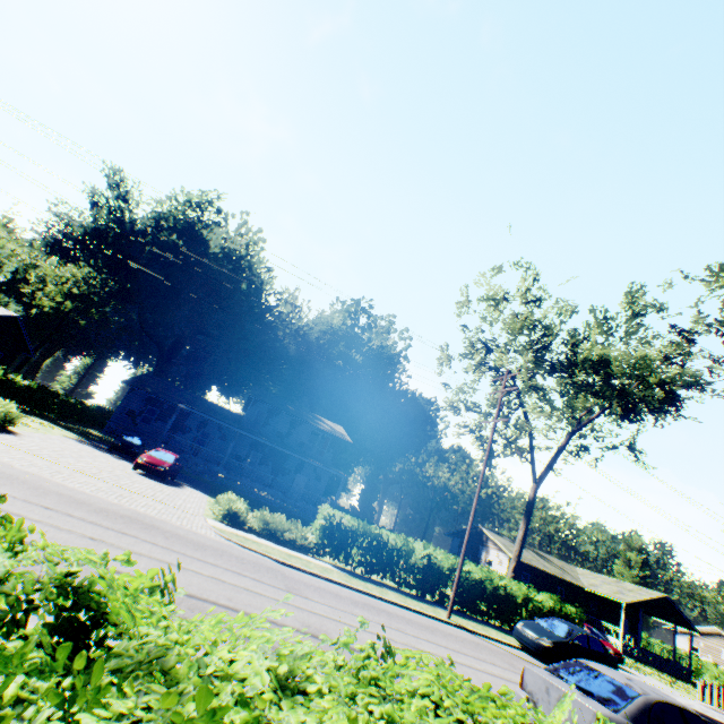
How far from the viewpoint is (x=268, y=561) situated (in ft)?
40.3

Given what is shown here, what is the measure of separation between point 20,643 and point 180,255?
50563mm

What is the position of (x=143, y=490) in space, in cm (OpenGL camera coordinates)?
(-973, -571, -1609)

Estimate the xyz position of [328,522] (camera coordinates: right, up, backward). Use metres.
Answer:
(-1.70, -8.13, -18.39)

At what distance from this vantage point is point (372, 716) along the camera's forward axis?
174 centimetres

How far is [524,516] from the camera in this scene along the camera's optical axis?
2347 cm

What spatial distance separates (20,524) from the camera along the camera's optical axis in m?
1.60

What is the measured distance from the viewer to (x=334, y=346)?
64.0 metres

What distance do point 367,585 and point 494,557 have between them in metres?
31.0

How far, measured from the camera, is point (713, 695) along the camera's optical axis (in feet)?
76.2

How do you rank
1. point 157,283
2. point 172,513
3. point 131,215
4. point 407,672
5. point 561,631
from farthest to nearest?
point 131,215
point 157,283
point 561,631
point 172,513
point 407,672

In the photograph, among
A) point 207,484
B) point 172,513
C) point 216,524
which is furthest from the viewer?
point 207,484

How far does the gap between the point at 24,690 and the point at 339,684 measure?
4.07 feet

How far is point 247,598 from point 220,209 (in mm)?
53745

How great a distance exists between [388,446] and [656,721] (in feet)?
189

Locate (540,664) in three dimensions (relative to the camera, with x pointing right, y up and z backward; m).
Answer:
(6.90, -11.72, -14.02)

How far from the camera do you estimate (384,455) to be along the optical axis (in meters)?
64.6

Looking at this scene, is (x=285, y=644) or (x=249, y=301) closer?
(x=285, y=644)

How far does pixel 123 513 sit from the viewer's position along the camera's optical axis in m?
10.8

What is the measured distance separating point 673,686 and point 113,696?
3947 cm

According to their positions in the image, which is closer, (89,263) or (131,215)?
(89,263)

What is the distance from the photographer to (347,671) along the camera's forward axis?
1882 mm

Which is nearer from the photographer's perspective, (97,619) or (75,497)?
(97,619)
